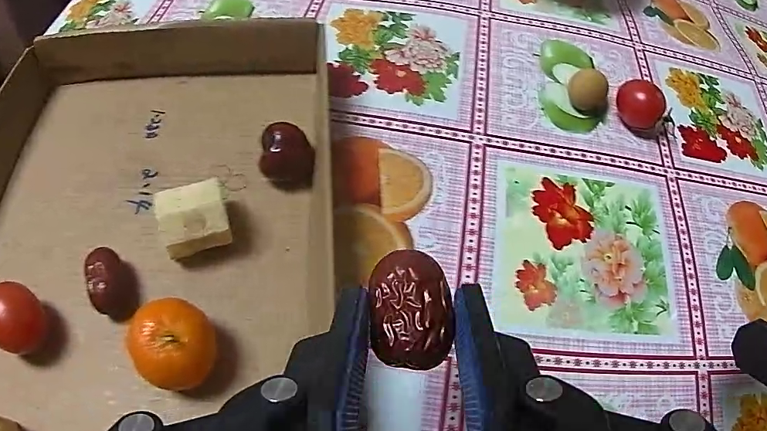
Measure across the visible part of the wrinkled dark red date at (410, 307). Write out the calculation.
Actual size ≈ 3.1 cm
Endpoints: (409, 250), (413, 369)
Size in the image = √((413 - 409)² + (369 - 250)²) = 119 px
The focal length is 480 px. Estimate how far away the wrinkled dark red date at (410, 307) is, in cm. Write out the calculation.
Depth = focal length · actual size / size in the image = 480 · 3.1 / 119 = 12.5 cm
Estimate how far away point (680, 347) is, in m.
0.194
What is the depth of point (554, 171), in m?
0.253
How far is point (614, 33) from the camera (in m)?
0.335
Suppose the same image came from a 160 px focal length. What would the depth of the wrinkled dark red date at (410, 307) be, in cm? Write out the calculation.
Depth = focal length · actual size / size in the image = 160 · 3.1 / 119 = 4.2 cm
